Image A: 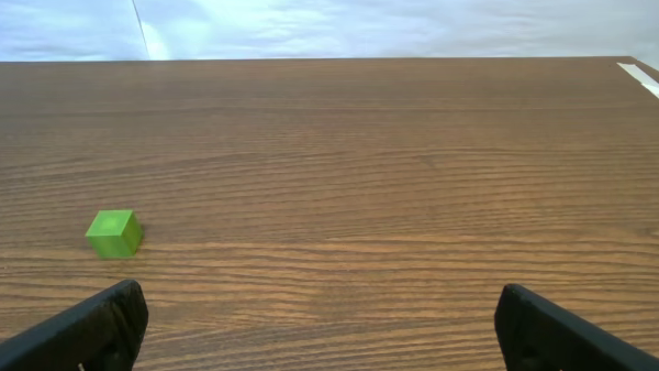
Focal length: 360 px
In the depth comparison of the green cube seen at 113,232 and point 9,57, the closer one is the green cube seen at 113,232.
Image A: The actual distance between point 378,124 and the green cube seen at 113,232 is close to 30 centimetres.
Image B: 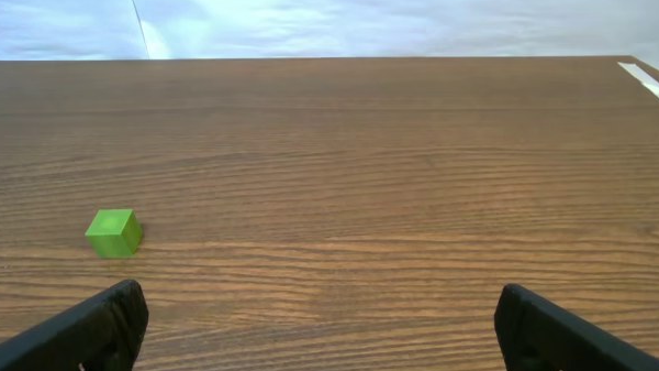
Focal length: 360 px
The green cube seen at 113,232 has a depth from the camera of 26 centimetres.
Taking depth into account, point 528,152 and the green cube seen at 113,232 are 40 centimetres apart.
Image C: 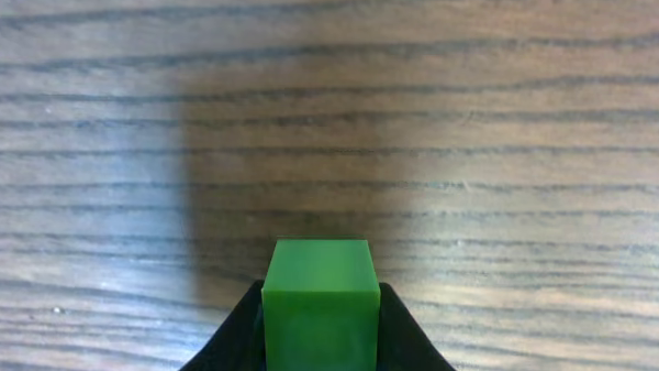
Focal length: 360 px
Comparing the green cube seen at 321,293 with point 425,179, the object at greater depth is point 425,179.
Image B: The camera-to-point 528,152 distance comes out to 39 centimetres.
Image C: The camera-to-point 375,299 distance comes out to 8 centimetres.
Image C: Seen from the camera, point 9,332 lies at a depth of 11 centimetres.
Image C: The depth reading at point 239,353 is 6 centimetres.
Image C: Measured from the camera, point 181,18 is 9 centimetres away.
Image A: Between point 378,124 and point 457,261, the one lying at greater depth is point 378,124.
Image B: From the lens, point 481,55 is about 61 centimetres away.
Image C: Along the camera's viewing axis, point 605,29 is 9 centimetres out.
